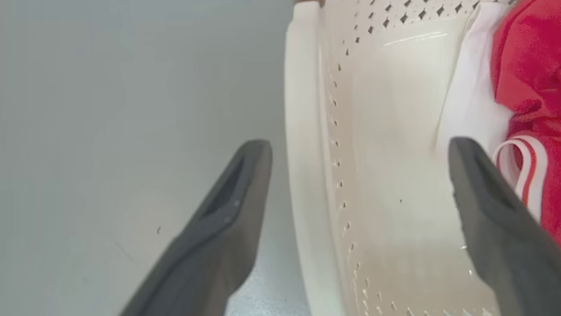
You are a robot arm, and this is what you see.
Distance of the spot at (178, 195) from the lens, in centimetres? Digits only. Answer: 30
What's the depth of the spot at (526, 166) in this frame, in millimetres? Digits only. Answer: 240
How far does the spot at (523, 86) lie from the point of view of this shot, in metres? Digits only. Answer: 0.24
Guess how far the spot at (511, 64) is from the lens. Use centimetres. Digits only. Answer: 25
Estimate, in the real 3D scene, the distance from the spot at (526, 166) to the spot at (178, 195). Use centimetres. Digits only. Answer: 21
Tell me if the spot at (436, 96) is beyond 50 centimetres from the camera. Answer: No.
